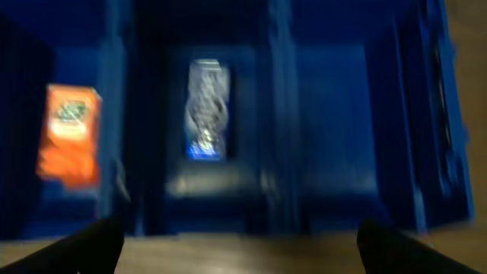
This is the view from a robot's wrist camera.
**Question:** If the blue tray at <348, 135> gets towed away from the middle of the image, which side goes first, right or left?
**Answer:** Right

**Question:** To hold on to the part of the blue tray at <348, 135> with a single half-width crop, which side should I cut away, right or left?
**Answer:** Left

